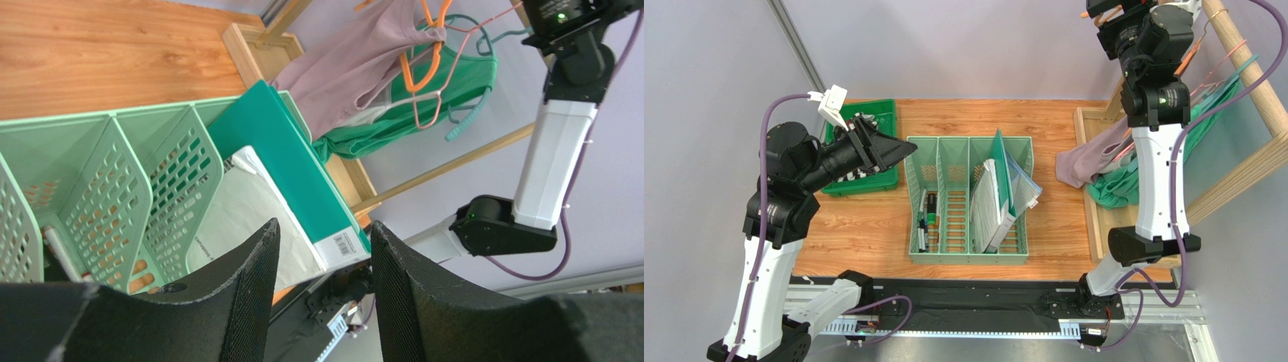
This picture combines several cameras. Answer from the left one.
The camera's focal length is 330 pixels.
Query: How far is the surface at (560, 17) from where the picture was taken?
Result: From the viewpoint of this photo, the surface at (560, 17) is 356mm away.
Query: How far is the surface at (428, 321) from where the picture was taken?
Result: From the viewpoint of this photo, the surface at (428, 321) is 64mm away.
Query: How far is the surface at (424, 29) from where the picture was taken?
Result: From the viewpoint of this photo, the surface at (424, 29) is 593mm away.
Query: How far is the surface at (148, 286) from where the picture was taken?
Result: From the viewpoint of this photo, the surface at (148, 286) is 488mm away.
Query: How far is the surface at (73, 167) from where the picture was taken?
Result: From the viewpoint of this photo, the surface at (73, 167) is 337mm away.
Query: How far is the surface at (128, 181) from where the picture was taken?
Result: From the viewpoint of this photo, the surface at (128, 181) is 297mm away.
